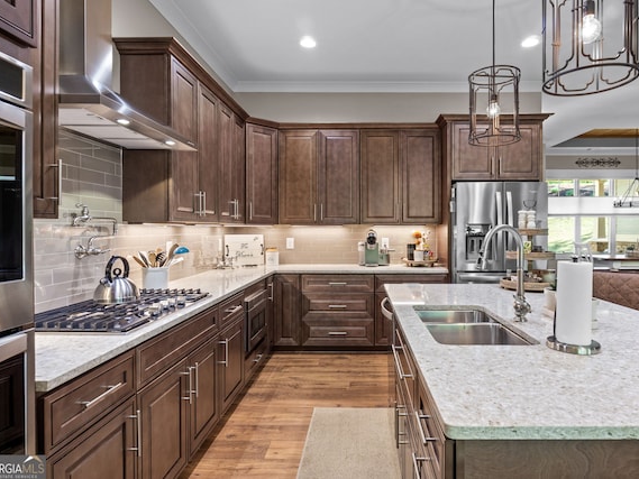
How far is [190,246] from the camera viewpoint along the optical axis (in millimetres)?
3614

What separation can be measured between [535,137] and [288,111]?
271cm

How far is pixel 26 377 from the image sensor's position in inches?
41.7

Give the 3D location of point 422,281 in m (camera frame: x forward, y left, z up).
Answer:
(4.10, -1.07, -0.43)

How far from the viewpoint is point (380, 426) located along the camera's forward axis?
266 centimetres

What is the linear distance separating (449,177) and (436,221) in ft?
1.71

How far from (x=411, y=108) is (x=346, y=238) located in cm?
169

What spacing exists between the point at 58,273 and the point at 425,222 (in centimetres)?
341

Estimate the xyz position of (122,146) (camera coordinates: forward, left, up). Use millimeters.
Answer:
(2557, 1228, 584)

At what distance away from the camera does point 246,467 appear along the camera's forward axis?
2.24 meters

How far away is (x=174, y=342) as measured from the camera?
1.93 metres

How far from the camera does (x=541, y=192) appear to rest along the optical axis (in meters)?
3.95

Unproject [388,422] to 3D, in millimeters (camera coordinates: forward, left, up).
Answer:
(2710, -468, -1243)

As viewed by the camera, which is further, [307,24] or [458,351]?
[307,24]

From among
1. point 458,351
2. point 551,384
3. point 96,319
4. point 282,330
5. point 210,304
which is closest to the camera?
point 551,384

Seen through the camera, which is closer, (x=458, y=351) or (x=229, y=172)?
(x=458, y=351)

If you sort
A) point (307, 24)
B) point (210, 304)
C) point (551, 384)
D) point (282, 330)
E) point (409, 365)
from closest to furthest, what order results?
point (551, 384), point (409, 365), point (210, 304), point (307, 24), point (282, 330)

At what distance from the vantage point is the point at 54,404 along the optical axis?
1.19 meters

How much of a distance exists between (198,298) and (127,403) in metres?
0.85

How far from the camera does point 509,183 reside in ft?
13.0

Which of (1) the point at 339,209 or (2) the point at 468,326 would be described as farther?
(1) the point at 339,209

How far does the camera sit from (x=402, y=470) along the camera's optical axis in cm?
183

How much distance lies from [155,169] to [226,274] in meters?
1.43
